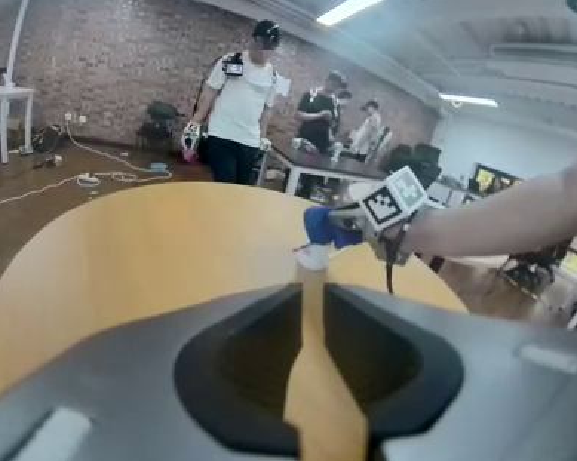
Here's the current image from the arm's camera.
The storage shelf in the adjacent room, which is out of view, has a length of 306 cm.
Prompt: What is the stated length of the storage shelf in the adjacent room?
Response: 306 cm

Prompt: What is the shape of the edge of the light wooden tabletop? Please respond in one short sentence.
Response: The edge of the wooden tabletop is curved.

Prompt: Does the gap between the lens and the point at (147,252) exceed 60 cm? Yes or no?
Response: No

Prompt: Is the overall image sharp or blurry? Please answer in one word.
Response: Blurry

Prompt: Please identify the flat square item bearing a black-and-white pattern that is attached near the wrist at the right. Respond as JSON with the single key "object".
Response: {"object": "fiducial marker"}

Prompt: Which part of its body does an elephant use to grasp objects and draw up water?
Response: Its trunk

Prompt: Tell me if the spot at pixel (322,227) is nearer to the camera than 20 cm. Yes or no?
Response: No

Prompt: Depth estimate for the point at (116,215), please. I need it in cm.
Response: 46.5 cm from the camera.

